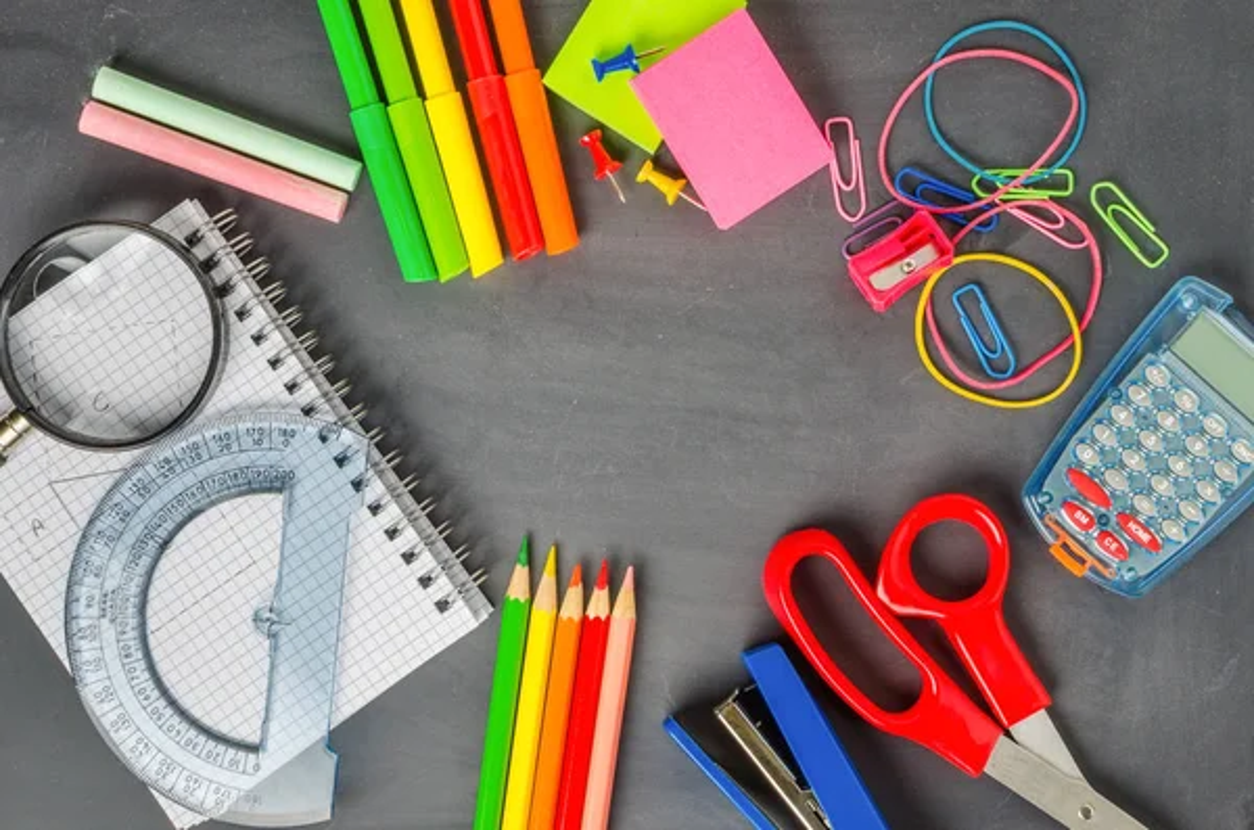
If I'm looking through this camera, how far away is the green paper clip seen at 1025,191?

0.529m

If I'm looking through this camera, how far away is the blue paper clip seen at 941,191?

0.531m

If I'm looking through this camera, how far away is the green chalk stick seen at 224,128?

0.526m

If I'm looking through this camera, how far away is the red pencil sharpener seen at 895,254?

0.522m

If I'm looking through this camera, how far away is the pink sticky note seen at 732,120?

0.526m

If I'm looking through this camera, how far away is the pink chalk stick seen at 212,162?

0.525m

